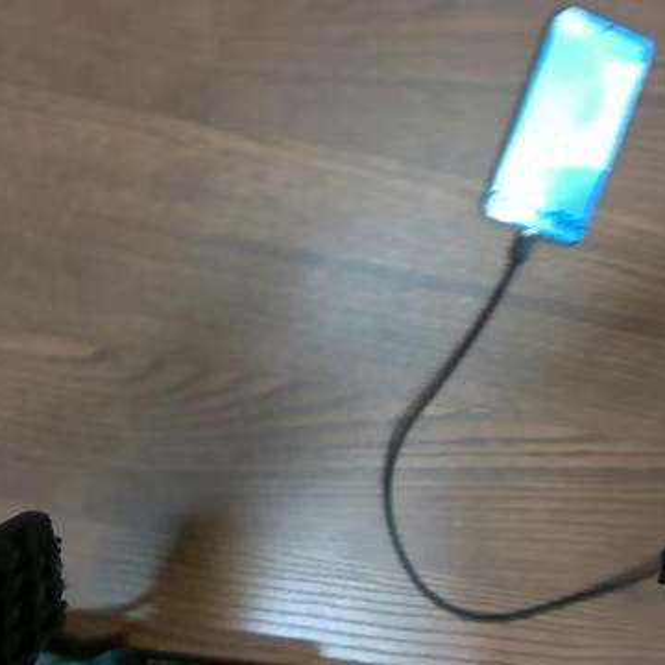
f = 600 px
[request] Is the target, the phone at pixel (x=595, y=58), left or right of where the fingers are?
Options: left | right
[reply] right
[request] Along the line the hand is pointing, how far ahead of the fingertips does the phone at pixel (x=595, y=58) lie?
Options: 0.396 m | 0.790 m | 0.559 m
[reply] 0.396 m
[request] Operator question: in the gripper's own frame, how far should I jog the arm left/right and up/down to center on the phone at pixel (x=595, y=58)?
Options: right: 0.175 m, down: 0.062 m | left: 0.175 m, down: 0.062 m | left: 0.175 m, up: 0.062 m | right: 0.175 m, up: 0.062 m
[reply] right: 0.175 m, up: 0.062 m
